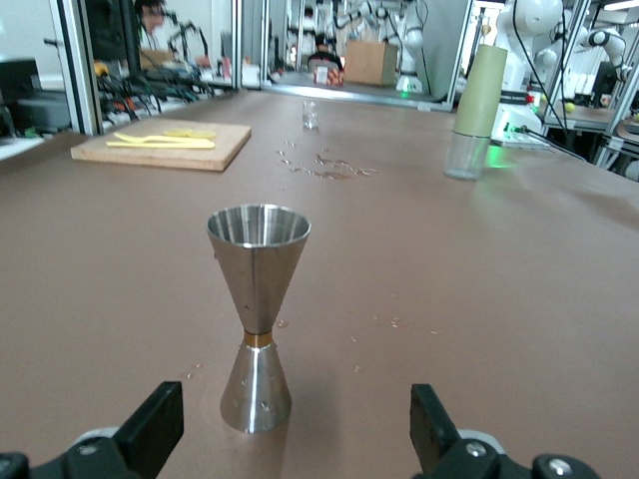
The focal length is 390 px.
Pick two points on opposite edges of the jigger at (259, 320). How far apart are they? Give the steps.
Physical size ≈ 12.4 cm
Edge pixels: (259, 205), (259, 432)
Size in the image = 432 − 205 = 227 px
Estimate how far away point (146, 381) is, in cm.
23.4
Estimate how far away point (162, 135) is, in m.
0.75
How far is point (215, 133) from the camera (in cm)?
79.8
